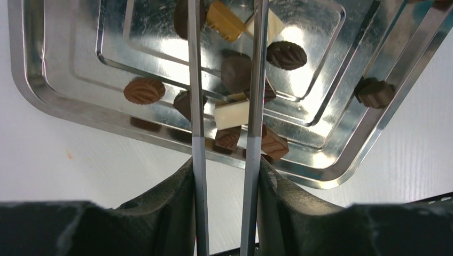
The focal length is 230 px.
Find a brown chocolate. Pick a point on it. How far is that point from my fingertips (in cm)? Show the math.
Where the fingertips would meet: at (227, 157), depth: about 14.9 cm
Brown chocolate: at (227, 136), depth: about 22.6 cm
Ahead = object depth - fingertip depth = 22.6 - 14.9 = 7.7 cm
Right of the fingertips: about -0.1 cm
Down from the fingertips: about -1.1 cm
Straight-line distance = sqrt(ahead^2 + right^2 + down^2) = sqrt(7.7^2 + (-0.1)^2 + (-1.1)^2) = 7.8 cm
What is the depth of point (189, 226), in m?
0.097
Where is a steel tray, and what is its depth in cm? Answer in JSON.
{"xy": [88, 44], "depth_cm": 20.3}
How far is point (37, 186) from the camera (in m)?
0.268
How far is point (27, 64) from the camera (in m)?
0.201
